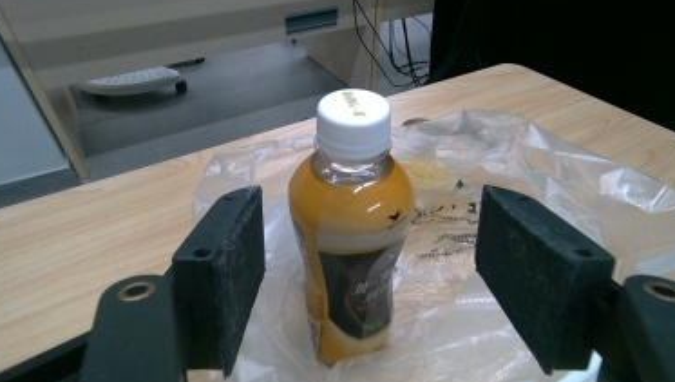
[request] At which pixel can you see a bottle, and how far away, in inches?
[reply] 351,238, 6 inches
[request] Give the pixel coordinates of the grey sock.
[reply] I don't see any grey sock in this image.
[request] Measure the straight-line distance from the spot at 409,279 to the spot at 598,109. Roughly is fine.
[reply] approx. 15 inches
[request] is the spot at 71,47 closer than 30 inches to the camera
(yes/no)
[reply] no
